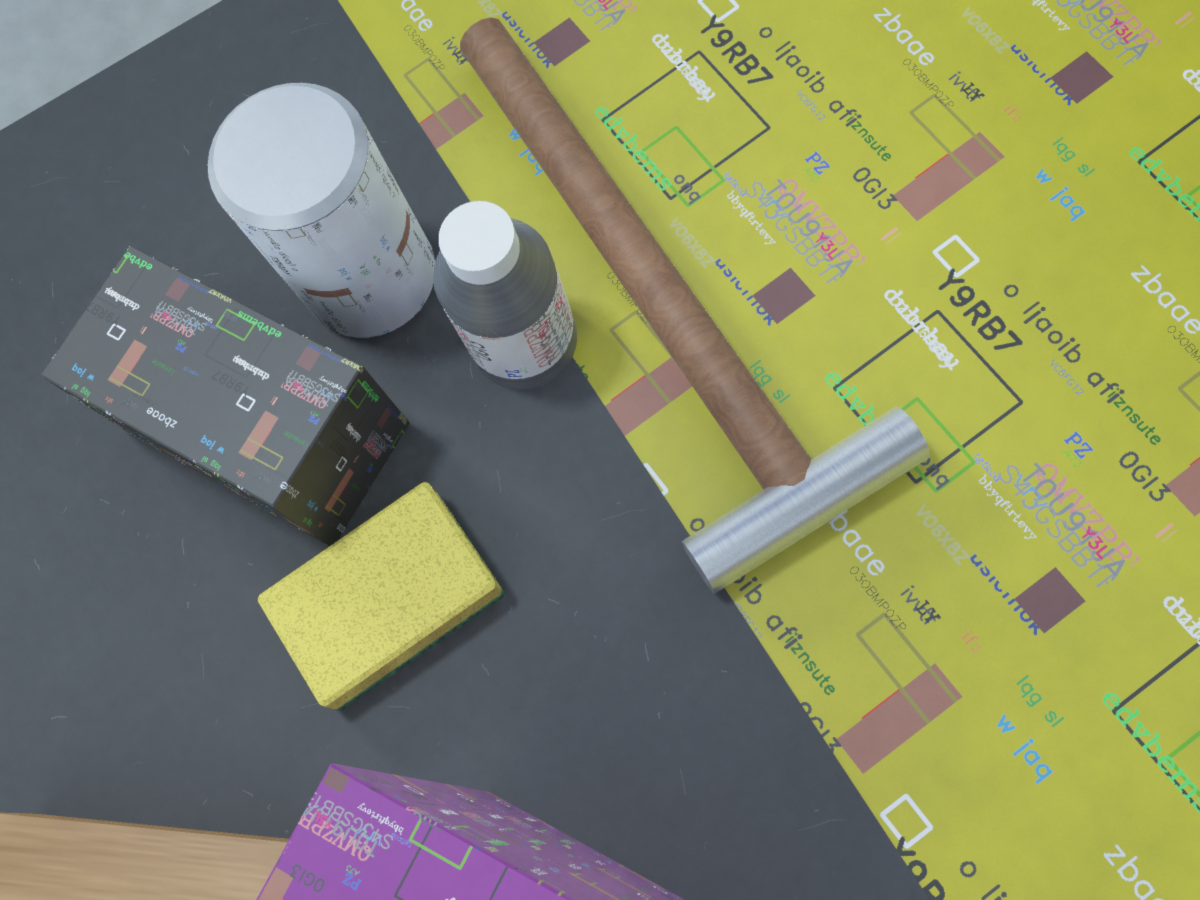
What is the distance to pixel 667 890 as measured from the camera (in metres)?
0.524

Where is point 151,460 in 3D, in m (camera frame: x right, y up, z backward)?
(-0.213, -0.005, -0.610)

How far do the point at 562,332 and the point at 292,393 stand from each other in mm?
121

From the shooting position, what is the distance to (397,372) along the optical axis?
0.608m

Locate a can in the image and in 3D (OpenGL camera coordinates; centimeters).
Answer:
(323, 208), at (-10.8, 9.4, -50.1)

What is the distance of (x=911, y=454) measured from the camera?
54.5 centimetres

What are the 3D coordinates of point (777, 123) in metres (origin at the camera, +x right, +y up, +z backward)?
(0.086, 0.159, -0.624)

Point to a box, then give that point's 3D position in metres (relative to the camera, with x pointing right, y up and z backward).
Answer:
[230,394], at (-0.153, 0.023, -0.530)

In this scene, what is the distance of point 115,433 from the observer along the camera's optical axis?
616 mm

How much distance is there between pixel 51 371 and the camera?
0.542 meters

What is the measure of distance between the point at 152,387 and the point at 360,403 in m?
0.086

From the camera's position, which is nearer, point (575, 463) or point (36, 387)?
point (575, 463)

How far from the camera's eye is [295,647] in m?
0.550

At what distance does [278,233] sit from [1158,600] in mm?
392

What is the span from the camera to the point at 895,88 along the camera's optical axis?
62.2 cm

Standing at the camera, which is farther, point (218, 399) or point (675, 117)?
point (675, 117)

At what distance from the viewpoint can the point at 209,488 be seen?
0.602 m

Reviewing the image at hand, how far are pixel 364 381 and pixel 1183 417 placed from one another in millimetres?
354

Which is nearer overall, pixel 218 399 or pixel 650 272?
pixel 218 399
